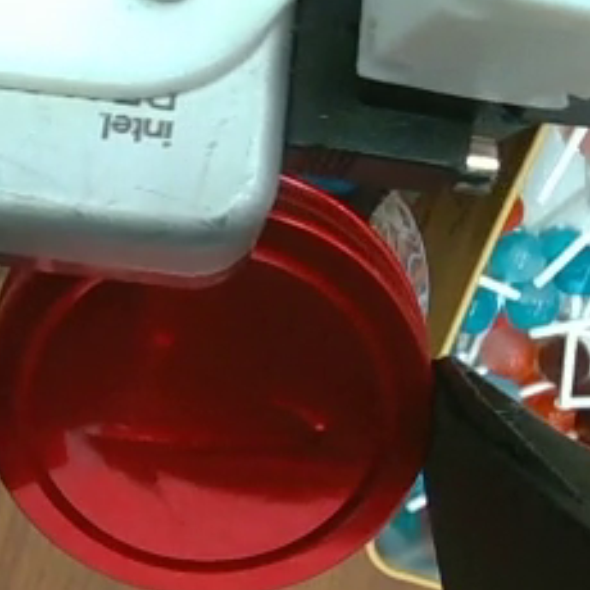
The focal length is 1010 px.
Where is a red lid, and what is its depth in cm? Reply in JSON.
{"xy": [214, 439], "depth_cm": 13.9}
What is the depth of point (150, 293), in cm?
13.0
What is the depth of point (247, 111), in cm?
8.0
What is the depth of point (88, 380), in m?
0.136
